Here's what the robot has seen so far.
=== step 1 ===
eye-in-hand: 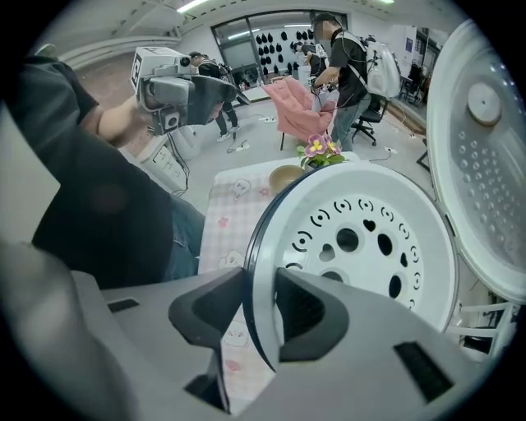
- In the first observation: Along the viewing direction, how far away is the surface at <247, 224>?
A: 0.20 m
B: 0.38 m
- B
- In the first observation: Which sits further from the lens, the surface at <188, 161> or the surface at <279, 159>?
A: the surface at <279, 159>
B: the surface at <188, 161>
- B
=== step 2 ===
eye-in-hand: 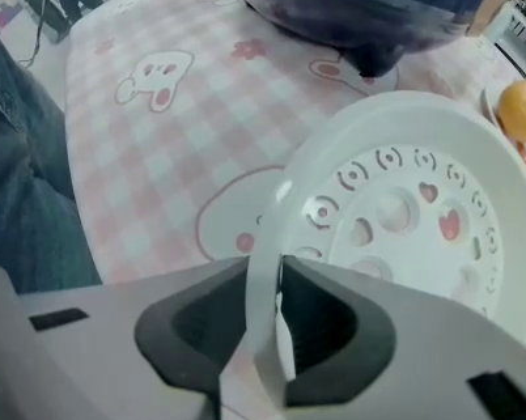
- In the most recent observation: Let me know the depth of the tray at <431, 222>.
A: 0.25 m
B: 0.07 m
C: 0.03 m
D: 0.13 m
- D
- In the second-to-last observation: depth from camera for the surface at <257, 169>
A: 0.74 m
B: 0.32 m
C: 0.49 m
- C
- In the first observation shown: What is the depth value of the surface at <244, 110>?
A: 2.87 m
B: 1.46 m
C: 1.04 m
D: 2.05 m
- A
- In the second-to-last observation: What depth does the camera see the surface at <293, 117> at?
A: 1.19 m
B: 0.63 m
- A
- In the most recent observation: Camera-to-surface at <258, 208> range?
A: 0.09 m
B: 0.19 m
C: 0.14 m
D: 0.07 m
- C
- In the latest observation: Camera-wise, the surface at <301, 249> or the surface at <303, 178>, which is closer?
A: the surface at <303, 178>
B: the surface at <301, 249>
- A
